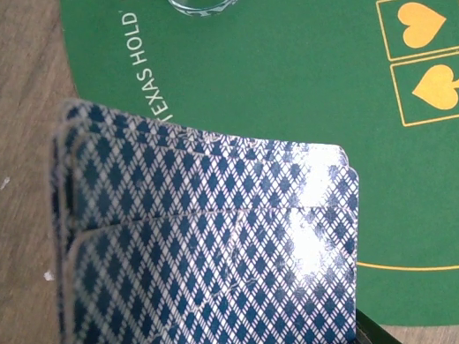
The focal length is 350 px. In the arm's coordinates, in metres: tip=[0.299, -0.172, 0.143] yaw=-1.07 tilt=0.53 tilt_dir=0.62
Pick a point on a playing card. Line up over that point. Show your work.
Playing card: pixel (269, 340)
Where the gripper would land: (244, 323)
Error right in the picture ≈ 0.007 m
Error up in the picture ≈ 0.001 m
Picture right, in the arm's axes = (cos(yaw), sin(yaw)) = (cos(-1.07), sin(-1.07)) = (0.480, -0.877)
Picture up, in the arm's axes = (-sin(yaw), cos(yaw)) = (0.877, 0.480)
Move = error right × picture right + error up × picture up = 0.007 × (0.480, -0.877) + 0.001 × (0.877, 0.480) = (0.004, -0.006) m
Goal = tip + move = (0.299, -0.172) + (0.004, -0.006) = (0.303, -0.178) m
Length of the move = √(0.004² + (-0.006)²) = 0.007 m
Already lined up (within 0.02 m)? 0.007 < 0.02, so yes
